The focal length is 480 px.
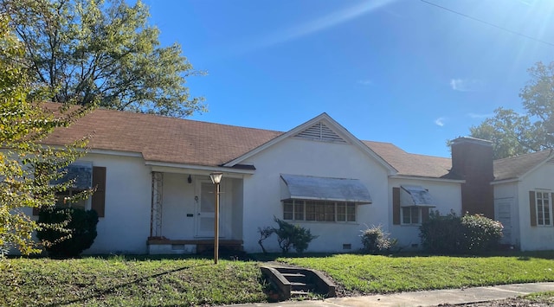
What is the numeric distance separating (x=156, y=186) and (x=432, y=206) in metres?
11.1

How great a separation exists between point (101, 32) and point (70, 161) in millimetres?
23635

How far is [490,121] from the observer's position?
148 ft

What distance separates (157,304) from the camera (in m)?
8.98

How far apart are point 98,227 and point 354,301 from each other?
8.20 metres

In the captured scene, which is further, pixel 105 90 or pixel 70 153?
pixel 105 90

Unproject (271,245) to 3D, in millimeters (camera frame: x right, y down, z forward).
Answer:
(-195, 3180, 16688)

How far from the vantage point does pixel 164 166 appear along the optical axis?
1511 cm

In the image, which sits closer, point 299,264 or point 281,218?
point 299,264

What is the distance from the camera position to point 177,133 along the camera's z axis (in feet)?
60.0

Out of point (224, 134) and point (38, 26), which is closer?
point (38, 26)

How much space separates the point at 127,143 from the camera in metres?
15.6

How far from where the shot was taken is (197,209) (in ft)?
54.7

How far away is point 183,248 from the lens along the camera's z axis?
15.1 metres

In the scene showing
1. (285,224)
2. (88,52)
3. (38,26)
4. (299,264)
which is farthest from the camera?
(88,52)

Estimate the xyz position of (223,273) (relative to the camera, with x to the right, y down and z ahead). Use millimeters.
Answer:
(-1211, 2737, 10953)

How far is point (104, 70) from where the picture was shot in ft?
93.8

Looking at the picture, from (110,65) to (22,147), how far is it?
79.6 feet

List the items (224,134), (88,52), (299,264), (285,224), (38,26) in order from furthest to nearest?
(88,52), (224,134), (285,224), (299,264), (38,26)

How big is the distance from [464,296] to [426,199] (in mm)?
8884

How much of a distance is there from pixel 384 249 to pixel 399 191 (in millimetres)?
3422

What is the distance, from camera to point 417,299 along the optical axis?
10.6 m

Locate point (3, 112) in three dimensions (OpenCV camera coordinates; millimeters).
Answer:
(-3095, -461, 5457)
